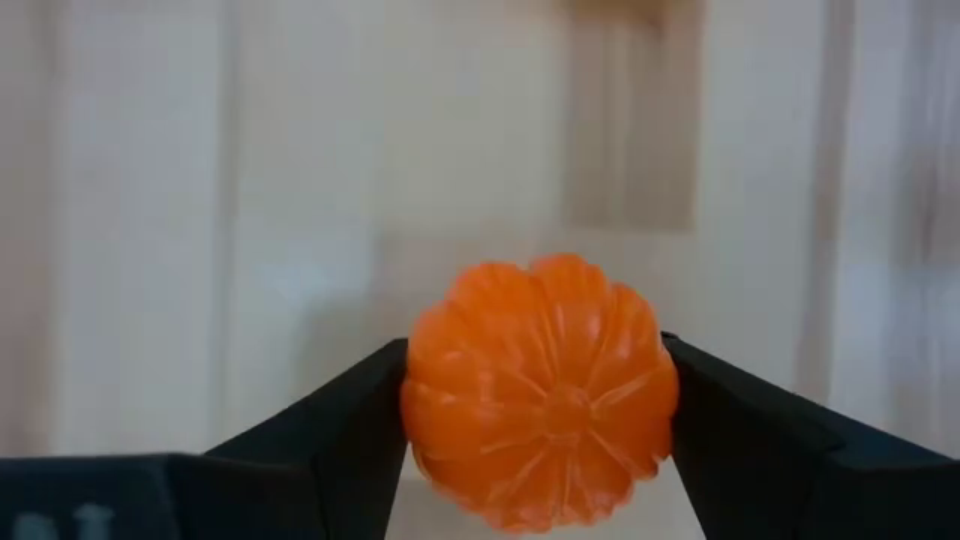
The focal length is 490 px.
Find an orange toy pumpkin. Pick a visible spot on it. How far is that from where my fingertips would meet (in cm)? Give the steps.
Where the fingertips would meet: at (529, 360), depth ≈ 11.0 cm
Orange toy pumpkin: at (542, 387), depth ≈ 7.9 cm
Forward = object depth - fingertip depth = 7.9 - 11.0 = -3.1 cm
Right of the fingertips ≈ -0.1 cm
Down from the fingertips ≈ -0.1 cm
Total distance = √(forward² + right² + down²) = √((-3.1)² + (-0.1)² + (-0.1)²) = 3.1 cm
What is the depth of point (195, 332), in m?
0.132
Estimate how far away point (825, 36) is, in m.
0.134
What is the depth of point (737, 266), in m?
0.135
